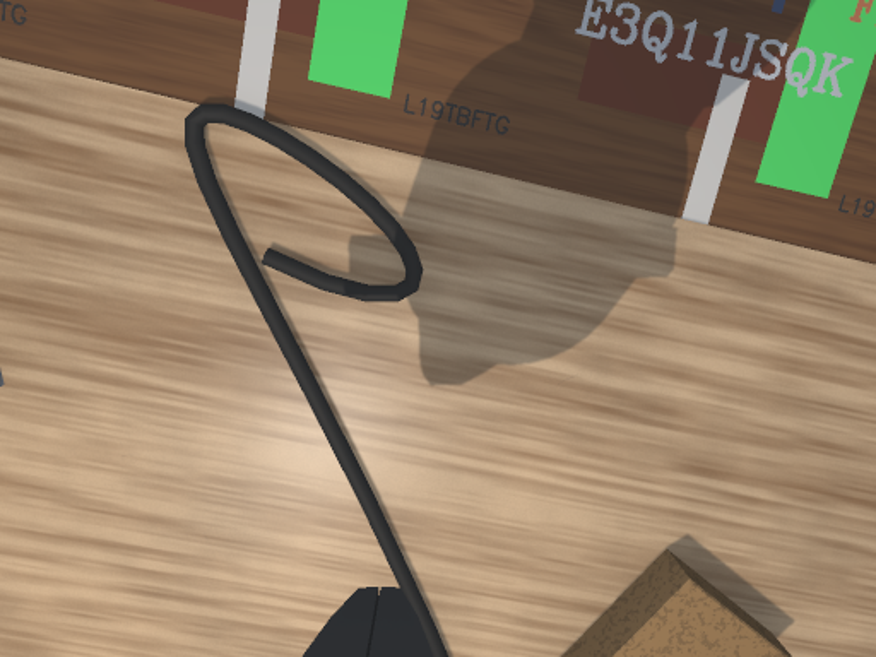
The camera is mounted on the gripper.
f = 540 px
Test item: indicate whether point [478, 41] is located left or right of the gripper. right
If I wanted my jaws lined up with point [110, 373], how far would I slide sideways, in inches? left by 4.5
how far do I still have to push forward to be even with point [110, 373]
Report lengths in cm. 8.1
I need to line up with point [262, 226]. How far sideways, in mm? left by 51
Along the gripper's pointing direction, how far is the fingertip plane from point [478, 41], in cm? 8.7
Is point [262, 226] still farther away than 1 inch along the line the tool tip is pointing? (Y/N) Y
